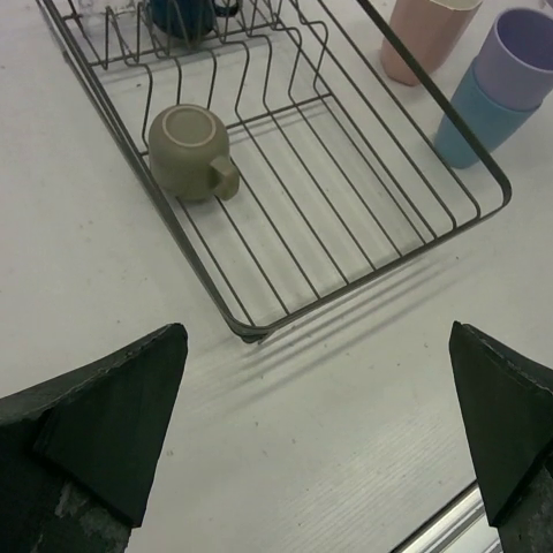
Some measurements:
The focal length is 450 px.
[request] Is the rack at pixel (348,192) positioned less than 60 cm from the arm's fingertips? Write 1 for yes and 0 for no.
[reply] 1
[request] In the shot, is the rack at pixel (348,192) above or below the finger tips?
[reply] The rack at pixel (348,192) appears above the finger tips in the shot.
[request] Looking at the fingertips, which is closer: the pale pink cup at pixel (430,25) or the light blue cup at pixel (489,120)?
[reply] That's the light blue cup.
